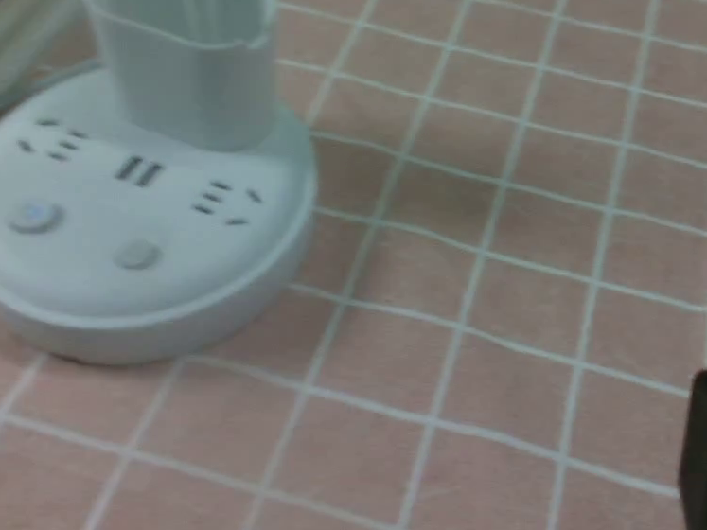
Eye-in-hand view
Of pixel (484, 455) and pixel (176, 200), pixel (484, 455) is lower.
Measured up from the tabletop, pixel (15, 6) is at 24 millimeters.
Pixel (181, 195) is 29 millimeters above the tabletop.
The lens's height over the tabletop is 293 millimeters.
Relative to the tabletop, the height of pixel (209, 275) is 29 millimeters.
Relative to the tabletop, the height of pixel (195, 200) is 29 millimeters.
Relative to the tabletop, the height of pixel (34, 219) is 33 millimeters.
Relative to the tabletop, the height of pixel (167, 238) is 30 millimeters.
